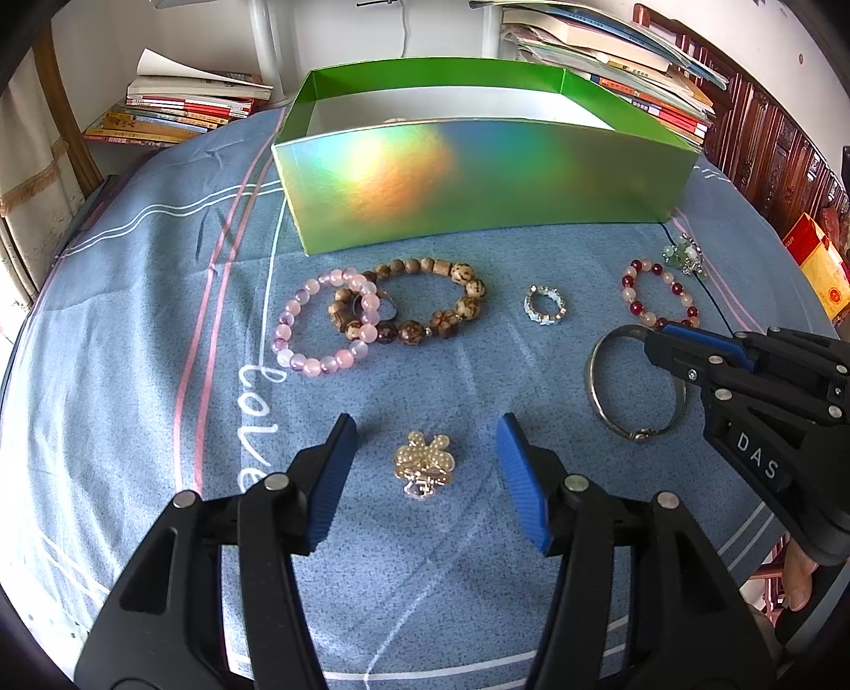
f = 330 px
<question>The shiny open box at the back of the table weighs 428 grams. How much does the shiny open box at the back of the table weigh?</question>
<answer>The shiny open box weighs 428 grams.</answer>
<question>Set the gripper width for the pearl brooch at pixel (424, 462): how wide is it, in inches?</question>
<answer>~0.8 inches.</answer>
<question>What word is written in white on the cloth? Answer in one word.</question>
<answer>love</answer>
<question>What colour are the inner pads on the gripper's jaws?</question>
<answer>Bright blue</answer>
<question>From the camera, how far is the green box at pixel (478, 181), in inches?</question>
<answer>~6.1 inches.</answer>
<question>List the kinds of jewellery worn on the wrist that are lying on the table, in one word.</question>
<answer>Bracelets</answer>
